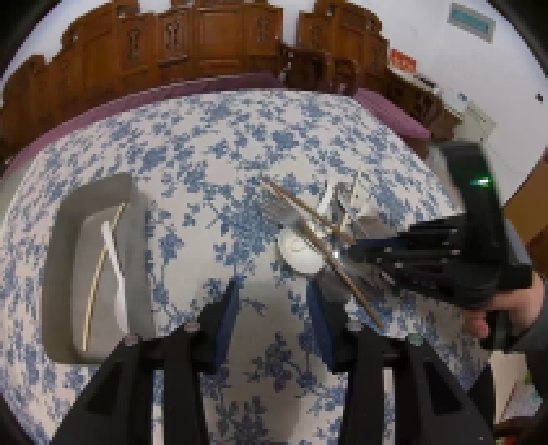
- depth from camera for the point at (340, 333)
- 0.075 metres
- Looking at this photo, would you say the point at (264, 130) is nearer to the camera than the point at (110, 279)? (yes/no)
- no
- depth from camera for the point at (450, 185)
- 1.238 metres
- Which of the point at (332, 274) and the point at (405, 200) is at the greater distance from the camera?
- the point at (405, 200)
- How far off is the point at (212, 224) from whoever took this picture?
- 0.238 metres
